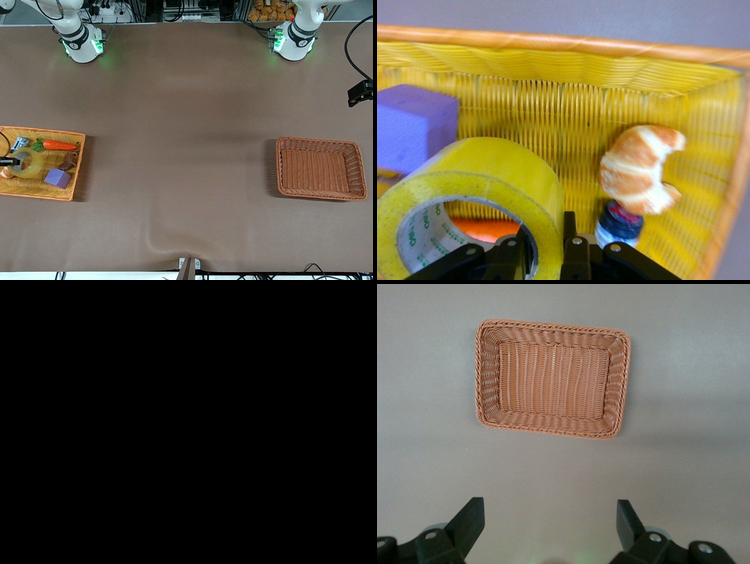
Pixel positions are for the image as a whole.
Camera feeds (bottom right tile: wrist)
So how long's the brown basket at (552,333)? Reply in plain English. Answer: I'd put the brown basket at (552,333) at 35 cm.
The brown basket at (552,333) less wide than 11 cm? Reply YES or NO. Answer: NO
What depth does the camera see the brown basket at (552,333) at? Reply in plain English. Answer: 50 cm, roughly.
